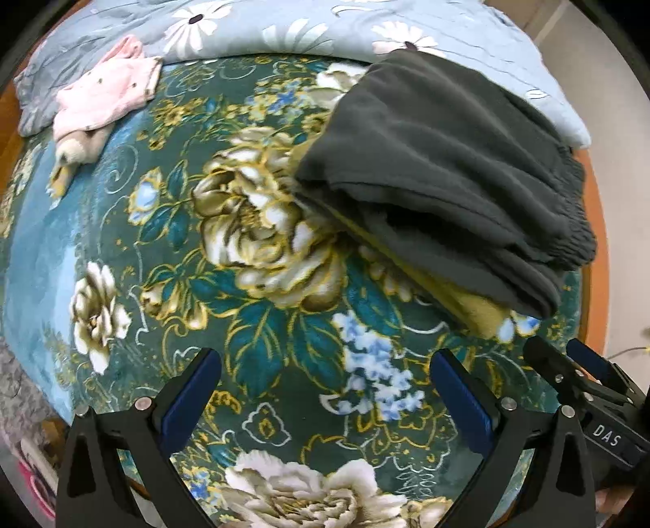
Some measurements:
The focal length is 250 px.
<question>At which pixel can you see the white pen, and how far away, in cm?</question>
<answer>I can't find the white pen in this picture.</answer>
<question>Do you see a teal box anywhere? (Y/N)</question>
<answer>N.</answer>
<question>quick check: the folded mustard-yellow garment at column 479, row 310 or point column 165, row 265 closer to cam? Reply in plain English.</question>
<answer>The folded mustard-yellow garment at column 479, row 310 is the nearer one.</answer>
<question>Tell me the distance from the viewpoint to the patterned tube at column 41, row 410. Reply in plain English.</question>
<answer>There isn't a patterned tube in this view.</answer>
